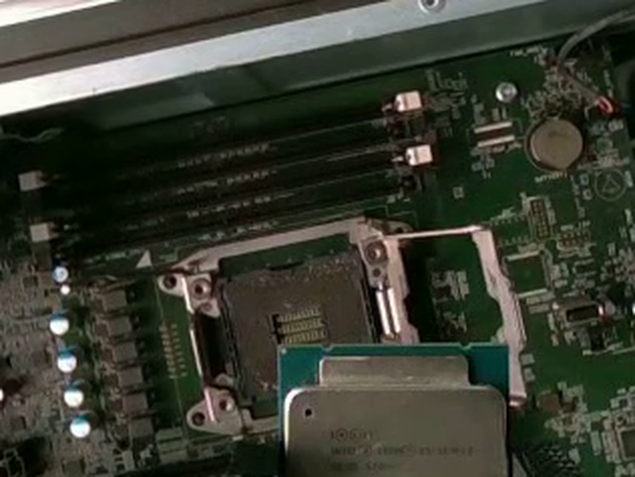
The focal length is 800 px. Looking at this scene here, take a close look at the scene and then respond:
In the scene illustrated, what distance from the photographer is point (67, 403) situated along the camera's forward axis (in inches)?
12.96

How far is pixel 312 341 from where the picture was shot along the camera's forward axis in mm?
322

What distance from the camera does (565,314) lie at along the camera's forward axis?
1.028ft

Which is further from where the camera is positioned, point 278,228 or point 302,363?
point 278,228

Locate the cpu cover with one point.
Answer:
(469, 292)

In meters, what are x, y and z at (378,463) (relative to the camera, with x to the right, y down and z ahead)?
(0.012, 0.043, 0.155)

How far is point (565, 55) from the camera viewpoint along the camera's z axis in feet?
1.000

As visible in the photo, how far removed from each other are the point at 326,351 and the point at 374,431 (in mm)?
19

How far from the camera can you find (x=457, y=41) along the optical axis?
277mm

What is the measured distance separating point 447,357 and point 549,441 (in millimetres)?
180

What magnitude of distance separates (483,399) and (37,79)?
0.112m

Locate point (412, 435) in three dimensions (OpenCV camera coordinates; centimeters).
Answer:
(1.8, 3.7, 15.5)

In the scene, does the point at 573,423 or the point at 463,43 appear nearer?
the point at 463,43

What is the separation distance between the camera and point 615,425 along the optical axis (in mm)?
317

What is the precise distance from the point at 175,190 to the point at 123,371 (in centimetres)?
7.4

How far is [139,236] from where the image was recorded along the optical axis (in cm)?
32.2

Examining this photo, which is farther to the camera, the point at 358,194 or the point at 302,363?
the point at 358,194

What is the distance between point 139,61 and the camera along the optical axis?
0.545 ft
